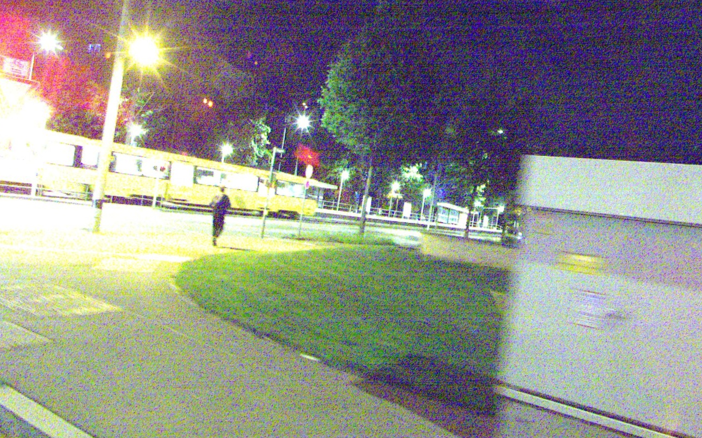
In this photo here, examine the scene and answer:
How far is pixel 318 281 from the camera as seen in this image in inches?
289

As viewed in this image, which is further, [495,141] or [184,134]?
[184,134]

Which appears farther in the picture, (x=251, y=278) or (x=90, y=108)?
(x=90, y=108)

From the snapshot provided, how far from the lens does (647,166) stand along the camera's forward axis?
274cm

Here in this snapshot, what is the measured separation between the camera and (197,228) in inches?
897

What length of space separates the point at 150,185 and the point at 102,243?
2038 cm

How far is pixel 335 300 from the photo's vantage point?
649 cm

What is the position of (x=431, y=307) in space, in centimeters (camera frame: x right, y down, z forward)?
(103, 108, 620)

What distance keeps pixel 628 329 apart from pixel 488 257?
225 inches

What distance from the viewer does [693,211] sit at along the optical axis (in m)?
2.61

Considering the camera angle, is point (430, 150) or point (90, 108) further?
point (90, 108)

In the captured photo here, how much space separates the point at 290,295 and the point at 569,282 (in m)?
4.36

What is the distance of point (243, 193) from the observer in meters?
36.9

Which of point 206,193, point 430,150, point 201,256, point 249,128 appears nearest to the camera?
point 201,256

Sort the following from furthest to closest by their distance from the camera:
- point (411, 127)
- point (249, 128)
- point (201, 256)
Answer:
point (249, 128) → point (411, 127) → point (201, 256)

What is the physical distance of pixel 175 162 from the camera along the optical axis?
107 ft

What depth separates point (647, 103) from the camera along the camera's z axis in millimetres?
2723

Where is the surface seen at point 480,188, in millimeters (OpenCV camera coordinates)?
(10111, -2285, 37766)

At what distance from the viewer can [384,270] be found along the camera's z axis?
25.2ft

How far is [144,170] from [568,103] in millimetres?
34035

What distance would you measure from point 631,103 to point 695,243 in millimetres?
843

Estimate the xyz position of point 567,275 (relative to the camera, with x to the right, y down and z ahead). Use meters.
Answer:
(1.35, 0.34, 3.00)

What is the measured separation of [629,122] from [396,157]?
23.6 metres
